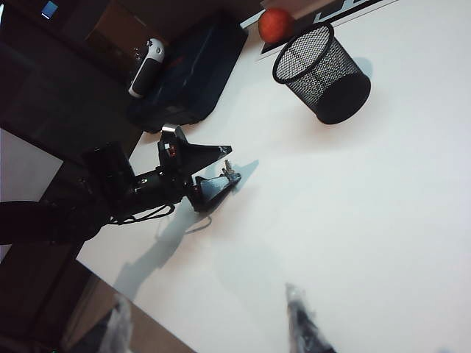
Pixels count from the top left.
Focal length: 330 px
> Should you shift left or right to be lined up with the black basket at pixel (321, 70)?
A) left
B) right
B
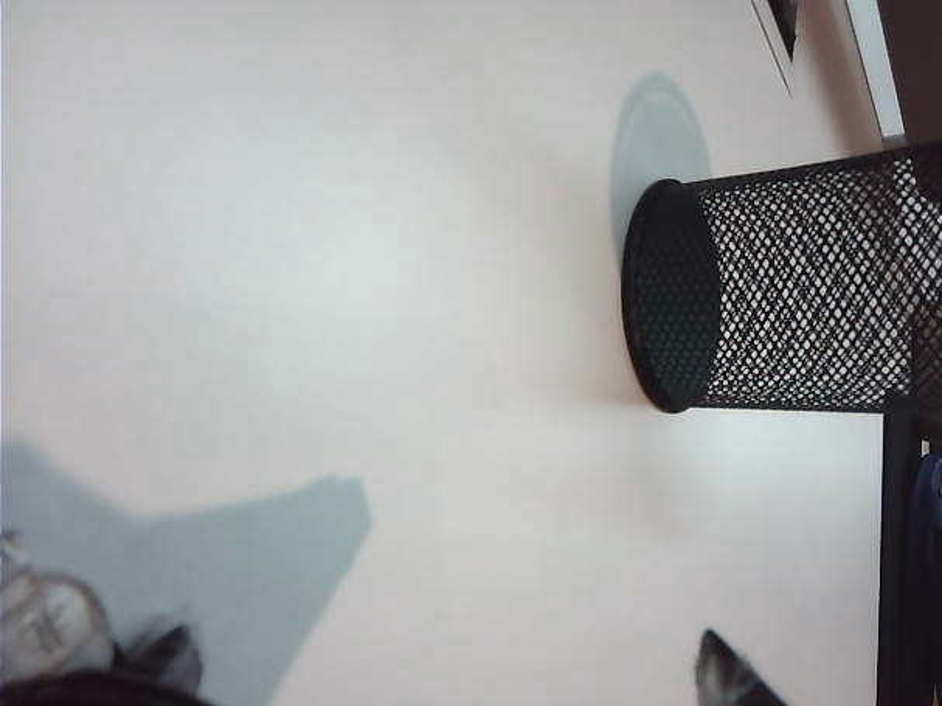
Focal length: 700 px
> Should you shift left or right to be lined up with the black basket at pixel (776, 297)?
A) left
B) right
B
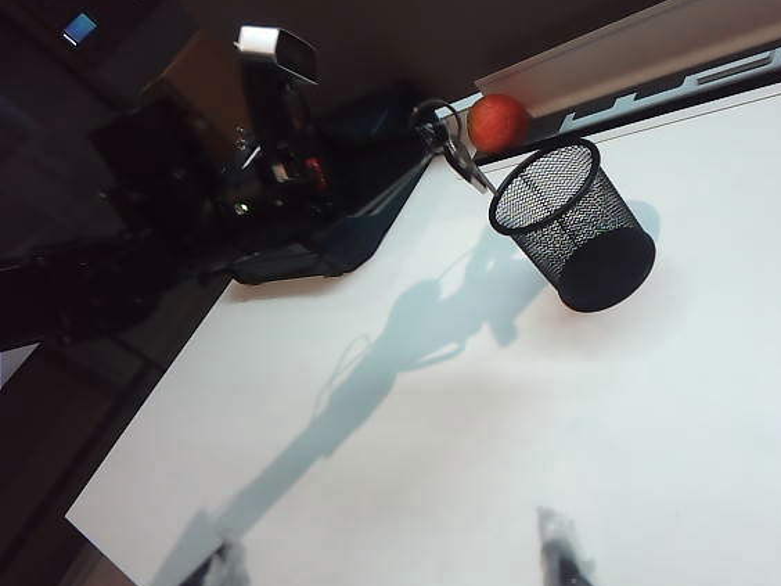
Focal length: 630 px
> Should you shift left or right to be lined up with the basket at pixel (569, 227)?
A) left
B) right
B
